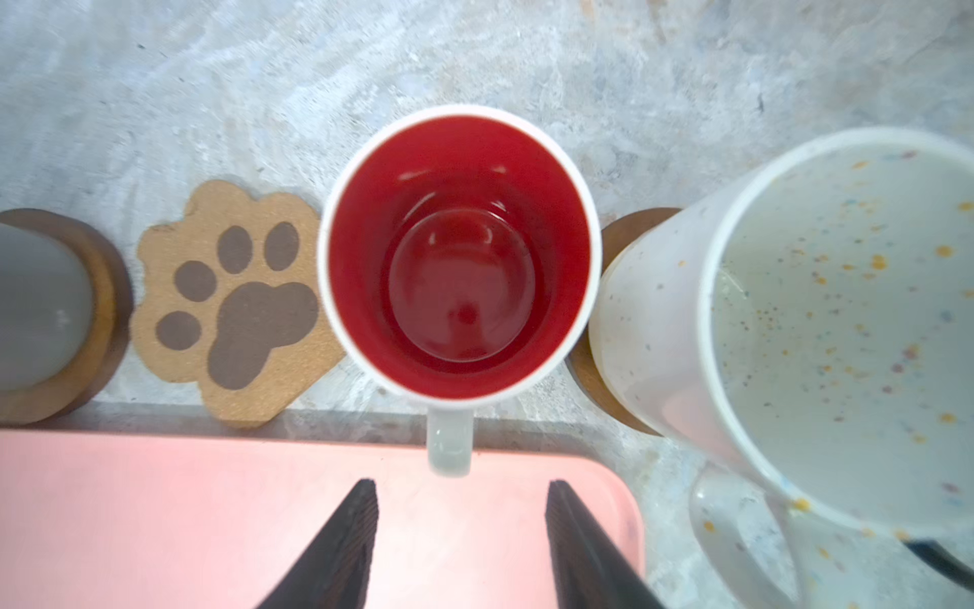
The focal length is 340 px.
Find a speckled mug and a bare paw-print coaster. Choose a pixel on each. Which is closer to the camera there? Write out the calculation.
Speckled mug: at (822, 326), depth ≈ 13.3 cm
Bare paw-print coaster: at (232, 301), depth ≈ 18.5 cm
Compare the depths: 13.3 < 18.5
Answer: speckled mug
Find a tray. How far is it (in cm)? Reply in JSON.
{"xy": [158, 516], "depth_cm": 18.1}
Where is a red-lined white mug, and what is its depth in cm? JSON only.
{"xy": [458, 252], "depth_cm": 17.6}
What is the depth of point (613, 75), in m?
0.195
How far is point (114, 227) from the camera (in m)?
0.197
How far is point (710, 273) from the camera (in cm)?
8.1
